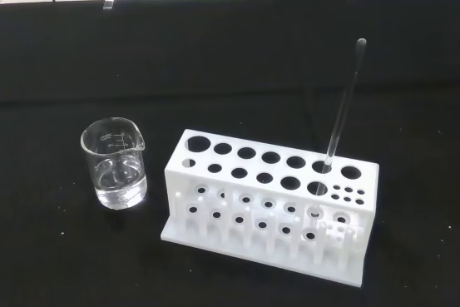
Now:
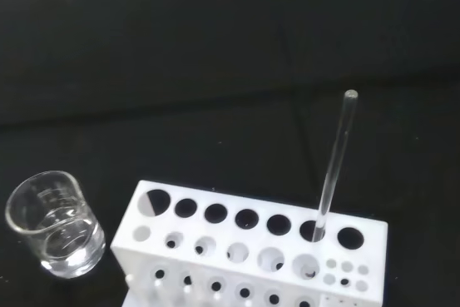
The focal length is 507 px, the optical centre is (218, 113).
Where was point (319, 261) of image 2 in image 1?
[327, 185]
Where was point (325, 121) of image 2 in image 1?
[327, 113]
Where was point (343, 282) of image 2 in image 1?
[345, 199]
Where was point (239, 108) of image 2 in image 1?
[256, 100]
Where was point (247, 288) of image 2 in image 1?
[264, 222]
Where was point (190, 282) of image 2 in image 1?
[217, 216]
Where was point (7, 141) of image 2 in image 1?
[61, 112]
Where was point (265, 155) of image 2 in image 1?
[278, 134]
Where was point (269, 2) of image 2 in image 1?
[281, 27]
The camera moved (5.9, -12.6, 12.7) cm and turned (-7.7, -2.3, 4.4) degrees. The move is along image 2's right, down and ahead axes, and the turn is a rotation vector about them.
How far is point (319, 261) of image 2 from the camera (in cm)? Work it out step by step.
Same point in image 1: (327, 185)
Lens distortion: small
With the camera's turn undone = (327, 185) rotated by (7.7, 2.3, -4.4) degrees = (350, 107)
Shift in y = 107 - 261 = -154 px
Pixels from centre = 107 - 113 = -6 px
Depth = (focal length * move down - pixels from centre * move ahead) / shift = (507 * (-12.6) - (-6) * 12.7) / (-154) = (-6388.2 - (-76.2)) / (-154) = -6312 / (-154) = 41.0 cm
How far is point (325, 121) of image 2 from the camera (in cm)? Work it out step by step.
Same point in image 1: (327, 113)
Lens distortion: small
With the camera's turn undone = (327, 113) rotated by (7.7, 2.3, -4.4) degrees = (347, 35)
Shift in y = 35 - 121 = -86 px
Pixels from centre = 35 - 113 = -78 px
Depth = (focal length * move down - pixels from centre * move ahead) / shift = (507 * (-12.6) - (-78) * 12.7) / (-86) = (-6388.2 - (-990.6)) / (-86) = -5397.6 / (-86) = 62.8 cm
